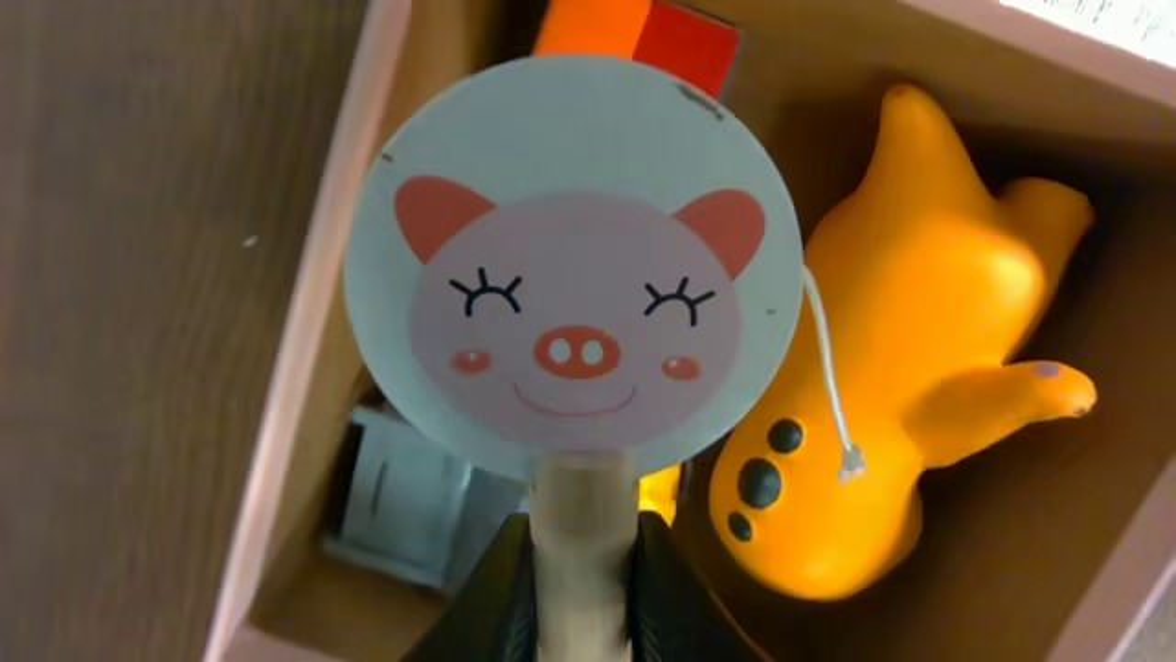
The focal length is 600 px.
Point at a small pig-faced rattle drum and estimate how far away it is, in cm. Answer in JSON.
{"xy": [577, 274], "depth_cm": 7.2}
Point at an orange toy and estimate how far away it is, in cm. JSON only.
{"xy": [938, 258], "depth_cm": 15.0}
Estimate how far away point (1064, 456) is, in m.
0.146
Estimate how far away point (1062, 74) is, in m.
0.119
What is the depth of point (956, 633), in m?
0.162
